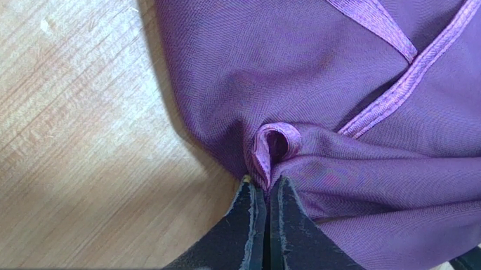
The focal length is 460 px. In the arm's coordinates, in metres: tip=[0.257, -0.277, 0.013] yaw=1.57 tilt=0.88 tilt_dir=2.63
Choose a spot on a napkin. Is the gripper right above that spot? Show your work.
Napkin: at (321, 32)
Going straight down, the gripper lands at: (259, 184)
Gap right in the picture ~ 0.023 m
Gap up in the picture ~ 0.052 m
Picture right, in the arm's axes = (cos(yaw), sin(yaw)) = (cos(1.57), sin(1.57)) = (0.001, 1.000)
Picture up, in the arm's axes = (-sin(yaw), cos(yaw)) = (-1.000, 0.001)
Move = gap right * picture right + gap up * picture up = 0.023 * (0.001, 1.000) + 0.052 * (-1.000, 0.001) = (-0.052, 0.023) m
Goal = tip + move = (0.257, -0.277) + (-0.052, 0.023) = (0.205, -0.254) m
Distance to move = sqrt((-0.052)**2 + 0.023**2) = 0.057 m
Lined up (within 0.02 m)? 0.057 >= 0.02, so no
